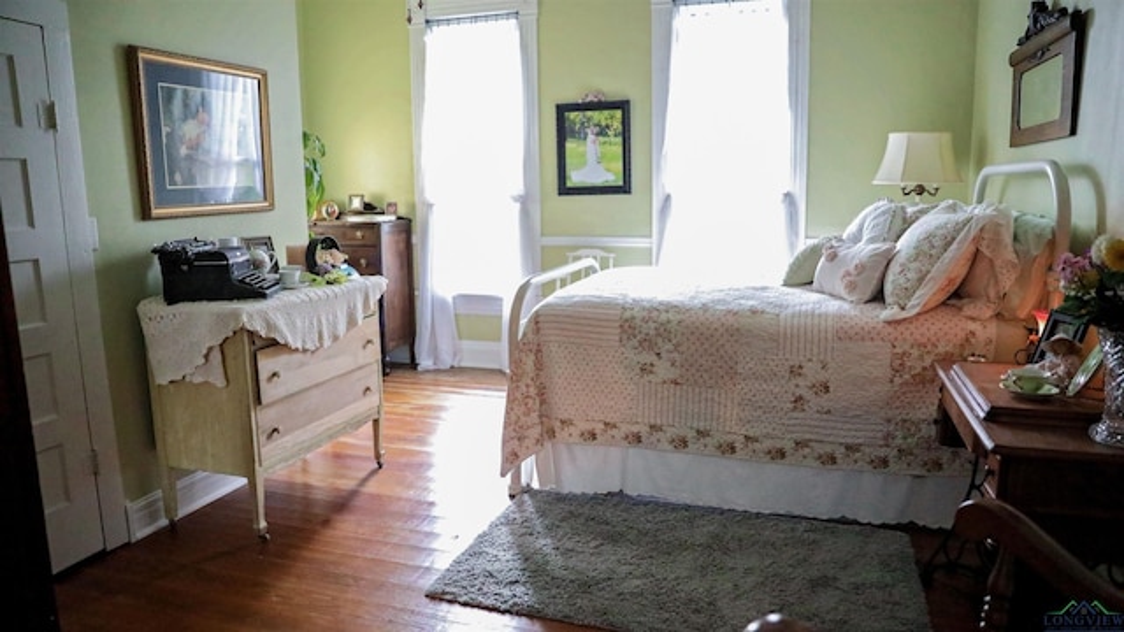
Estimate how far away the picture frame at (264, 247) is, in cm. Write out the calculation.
Opposite edges: (242, 238), (278, 270)
True size: about 21.2 cm
Size in pixels = sqrt((278 - 242)^2 + (270 - 238)^2) = 48 px
Focal length: about 780 px
Distance = focal length * true size / size in pixels = 780 * 21.2 / 48 = 344.5 cm
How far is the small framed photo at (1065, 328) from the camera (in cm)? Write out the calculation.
Opposite edges: (1057, 309), (1034, 363)
True size: about 16.9 cm
Size in pixels = sqrt((1057 - 1034)^2 + (363 - 309)^2) = 59 px
Distance = focal length * true size / size in pixels = 780 * 16.9 / 59 = 223.4 cm
